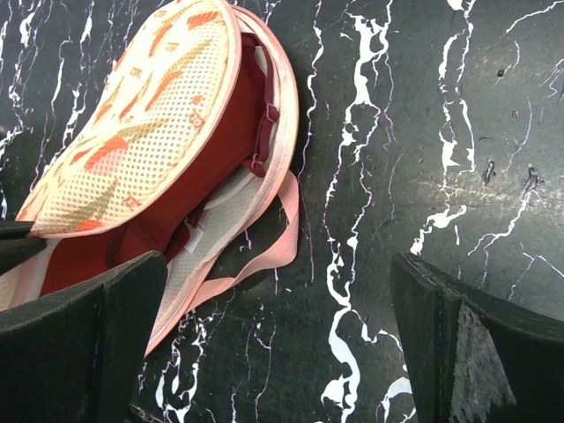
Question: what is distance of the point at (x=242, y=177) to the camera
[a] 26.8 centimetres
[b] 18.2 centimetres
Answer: [a] 26.8 centimetres

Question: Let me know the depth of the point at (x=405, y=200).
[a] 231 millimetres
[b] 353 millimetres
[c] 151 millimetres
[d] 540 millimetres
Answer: [a] 231 millimetres

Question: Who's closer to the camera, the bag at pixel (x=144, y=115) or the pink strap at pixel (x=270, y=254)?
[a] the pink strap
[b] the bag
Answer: [b] the bag

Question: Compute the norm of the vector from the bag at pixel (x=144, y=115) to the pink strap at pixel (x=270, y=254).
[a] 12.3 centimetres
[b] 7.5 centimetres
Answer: [a] 12.3 centimetres

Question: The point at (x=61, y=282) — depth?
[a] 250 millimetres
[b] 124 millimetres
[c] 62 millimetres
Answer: [a] 250 millimetres

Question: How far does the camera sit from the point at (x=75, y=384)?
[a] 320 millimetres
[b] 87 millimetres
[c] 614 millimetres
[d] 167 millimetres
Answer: [b] 87 millimetres

